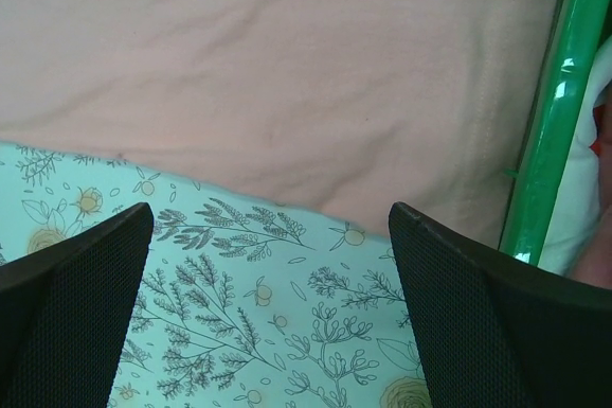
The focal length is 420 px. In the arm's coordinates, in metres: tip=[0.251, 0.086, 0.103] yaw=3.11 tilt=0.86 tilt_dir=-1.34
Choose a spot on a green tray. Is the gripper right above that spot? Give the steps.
Green tray: pixel (582, 7)
Going straight down, the gripper lands at: (318, 183)
Error right in the image ≈ 0.105 m
Error up in the image ≈ 0.071 m
Image right, in the arm's axes = (cos(yaw), sin(yaw)) = (cos(3.11), sin(3.11)) = (-1.000, 0.032)
Image up, in the arm's axes = (-sin(yaw), cos(yaw)) = (-0.032, -1.000)
Move = error right × image right + error up × image up = 0.105 × (-1.000, 0.032) + 0.071 × (-0.032, -1.000) = (-0.107, -0.068) m
New position = tip + move = (0.251, 0.086) + (-0.107, -0.068) = (0.144, 0.018) m
Distance to move = √((-0.107)² + (-0.068)²) = 0.127 m
Lined up (within 0.02 m)? 0.127 ≥ 0.02, so no
